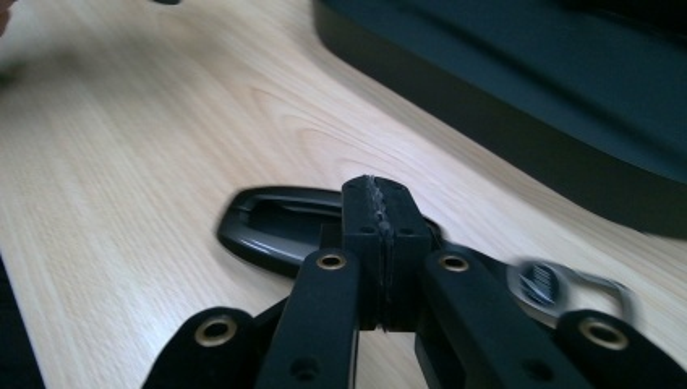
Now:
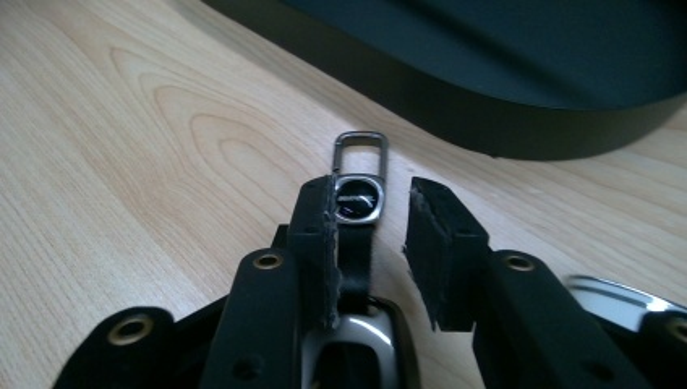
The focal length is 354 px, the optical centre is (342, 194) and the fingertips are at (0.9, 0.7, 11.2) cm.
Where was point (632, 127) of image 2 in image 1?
out of view
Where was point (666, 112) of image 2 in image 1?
out of view
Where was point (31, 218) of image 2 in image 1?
[187, 240]
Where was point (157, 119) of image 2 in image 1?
[303, 158]
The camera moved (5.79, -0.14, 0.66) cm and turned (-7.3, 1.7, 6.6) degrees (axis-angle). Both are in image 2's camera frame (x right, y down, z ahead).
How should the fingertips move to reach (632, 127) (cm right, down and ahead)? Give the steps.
In image 1: out of view, so can't triangulate
Depth ≈ 12.0 cm
Right of the camera ≈ 10.0 cm
Down from the camera ≈ -2.3 cm
Offset = (right, down, depth) − fingertips = (10.0, -2.3, 12.0) − (0.9, 0.7, 11.2) = (9.1, -3.0, 0.8) cm
Between the fingers? no
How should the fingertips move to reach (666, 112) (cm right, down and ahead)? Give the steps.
In image 1: out of view, so can't triangulate
Depth ≈ 12.0 cm
Right of the camera = (x − centre x) × depth / focal length = (666 − 342) × 12.0 / 354 = 11.0 cm
Down from the camera = (y − centre y) × depth / focal length = (112 − 194) × 12.0 / 354 = -2.8 cm
Offset = (right, down, depth) − fingertips = (11.0, -2.8, 12.0) − (0.9, 0.7, 11.2) = (10.1, -3.5, 0.8) cm
Between the fingers? no
